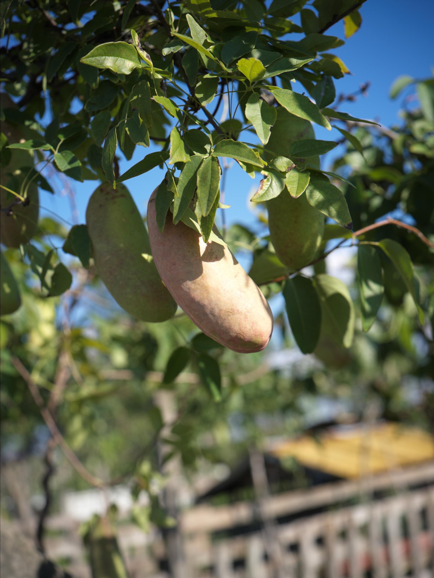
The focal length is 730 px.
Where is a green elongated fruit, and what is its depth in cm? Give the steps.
Location: (289, 210)
Edge pixels: (284, 108), (297, 268)
Span in pixels = sqrt((297 - 284)**2 + (268 - 108)**2) = 161 px
True span ~ 10.7 cm
Depth = focal length * true span / span in pixels = 730 * 10.7 / 161 = 48.5 cm
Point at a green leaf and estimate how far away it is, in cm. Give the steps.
Location: (369, 284)
Edge pixels: (368, 245), (368, 330)
Span in pixels = 330 - 245 = 85 px
True span ~ 6.2 cm
Depth = focal length * true span / span in pixels = 730 * 6.2 / 85 = 53.2 cm
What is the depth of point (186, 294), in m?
0.424
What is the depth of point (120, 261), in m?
0.489
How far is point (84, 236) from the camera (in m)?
0.515
